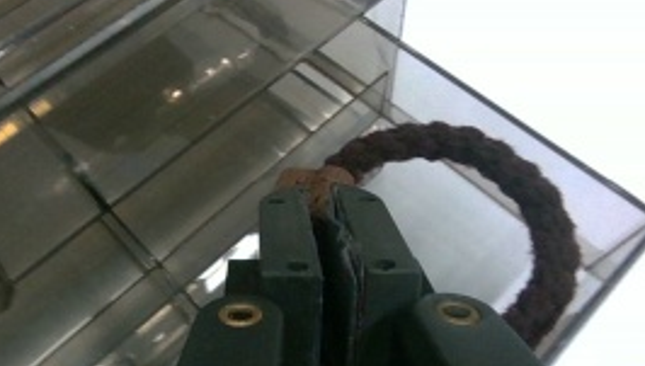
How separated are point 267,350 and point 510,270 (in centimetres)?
11.9

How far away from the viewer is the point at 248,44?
0.097m

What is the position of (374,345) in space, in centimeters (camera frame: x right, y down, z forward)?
(0.8, 2.4, 7.8)

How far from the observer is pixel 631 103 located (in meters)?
0.197

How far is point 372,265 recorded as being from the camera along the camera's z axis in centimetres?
7.8

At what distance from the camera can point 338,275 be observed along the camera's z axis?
85 millimetres

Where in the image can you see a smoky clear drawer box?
(54,105)

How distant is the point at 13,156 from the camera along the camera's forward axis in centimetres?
7.1

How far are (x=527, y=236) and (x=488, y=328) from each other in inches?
4.25

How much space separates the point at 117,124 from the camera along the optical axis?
83 millimetres

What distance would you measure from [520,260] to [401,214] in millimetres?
38

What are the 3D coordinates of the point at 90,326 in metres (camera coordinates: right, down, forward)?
(-0.071, 0.044, 0.153)

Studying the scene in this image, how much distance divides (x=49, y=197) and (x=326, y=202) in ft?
0.157

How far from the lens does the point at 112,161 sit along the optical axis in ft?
0.288

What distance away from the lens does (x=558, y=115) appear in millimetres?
194

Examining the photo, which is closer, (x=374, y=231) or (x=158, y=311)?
(x=374, y=231)

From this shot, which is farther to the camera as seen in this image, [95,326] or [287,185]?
[95,326]

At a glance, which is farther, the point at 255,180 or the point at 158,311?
the point at 255,180
